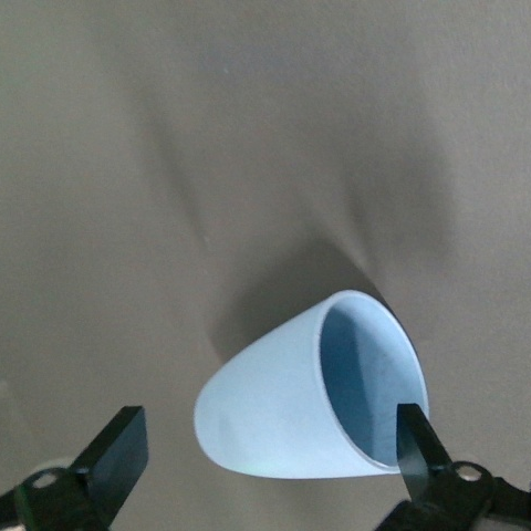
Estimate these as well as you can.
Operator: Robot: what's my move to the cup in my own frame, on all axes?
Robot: right by 1.1cm; up by 1.1cm; back by 0.1cm
